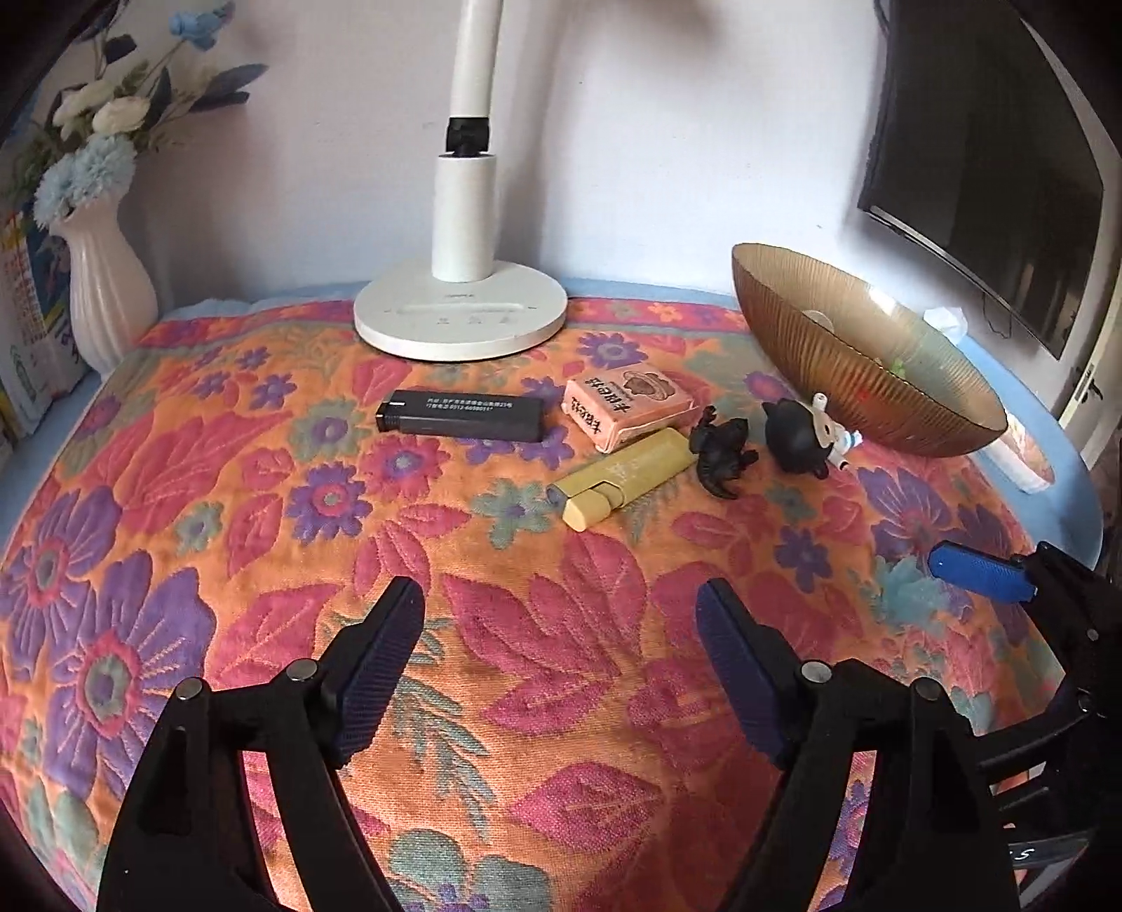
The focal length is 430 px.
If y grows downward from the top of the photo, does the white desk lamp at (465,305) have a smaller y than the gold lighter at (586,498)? yes
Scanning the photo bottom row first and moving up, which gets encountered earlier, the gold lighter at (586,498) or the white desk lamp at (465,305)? the gold lighter
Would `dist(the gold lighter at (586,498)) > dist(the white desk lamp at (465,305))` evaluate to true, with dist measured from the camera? no
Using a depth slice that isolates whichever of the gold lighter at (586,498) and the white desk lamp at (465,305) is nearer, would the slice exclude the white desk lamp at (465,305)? yes
